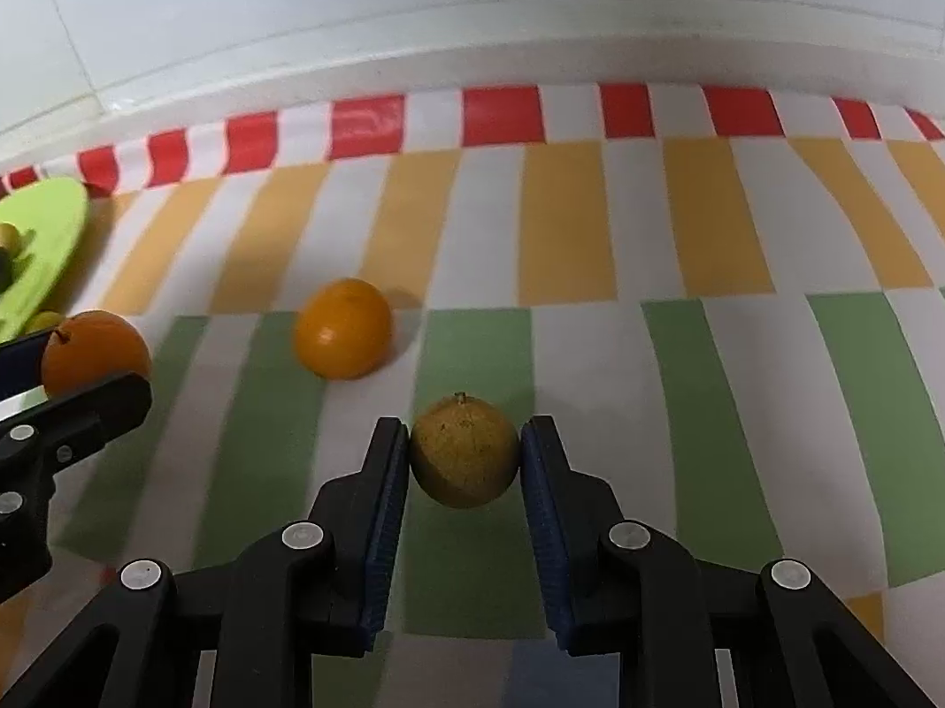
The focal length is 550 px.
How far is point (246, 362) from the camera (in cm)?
19.6
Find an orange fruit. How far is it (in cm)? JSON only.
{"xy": [345, 322], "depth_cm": 17.1}
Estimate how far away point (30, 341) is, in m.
0.140
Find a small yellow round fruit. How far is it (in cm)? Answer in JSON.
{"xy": [463, 437], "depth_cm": 10.4}
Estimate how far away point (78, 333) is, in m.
0.137
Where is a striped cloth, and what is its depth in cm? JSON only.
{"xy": [772, 314], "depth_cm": 17.7}
